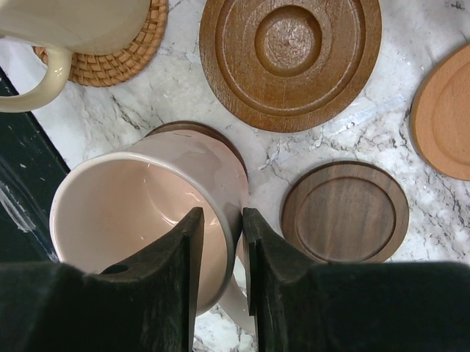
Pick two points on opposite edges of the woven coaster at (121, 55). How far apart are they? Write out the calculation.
Physical size ≈ 7.7 cm
Edges: (78, 83), (166, 21)
Size in pixels = √((166 - 78)² + (83 - 21)²) = 108 px
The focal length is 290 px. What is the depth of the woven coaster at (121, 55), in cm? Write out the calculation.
Depth = focal length × physical size / size in pixels = 290 × 7.7 / 108 = 20.7 cm
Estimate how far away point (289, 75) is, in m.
0.184
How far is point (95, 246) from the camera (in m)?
0.156
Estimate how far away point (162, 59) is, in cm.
19.7
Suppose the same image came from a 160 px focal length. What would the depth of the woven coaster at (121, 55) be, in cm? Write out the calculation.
Depth = focal length × physical size / size in pixels = 160 × 7.7 / 108 = 11.4 cm
